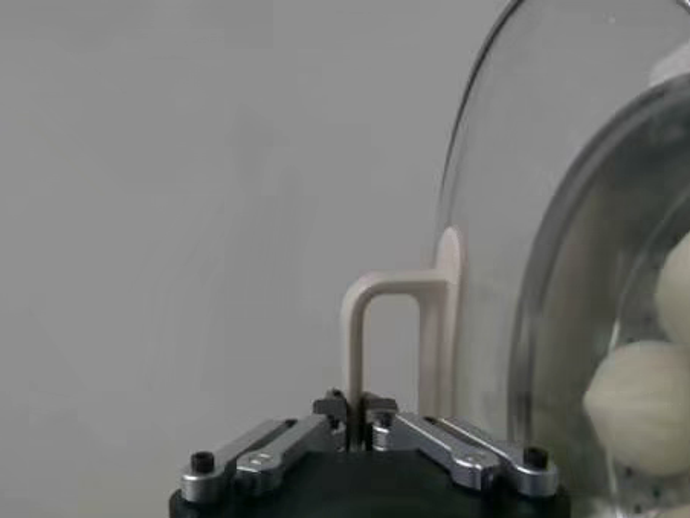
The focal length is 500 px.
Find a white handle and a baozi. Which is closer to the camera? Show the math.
White handle: at (402, 283), depth ≈ 22.8 cm
Baozi: at (646, 399), depth ≈ 27.4 cm
Comparison: 22.8 < 27.4
Answer: white handle
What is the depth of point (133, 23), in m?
0.54
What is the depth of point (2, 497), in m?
0.55
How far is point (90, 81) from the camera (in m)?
0.54
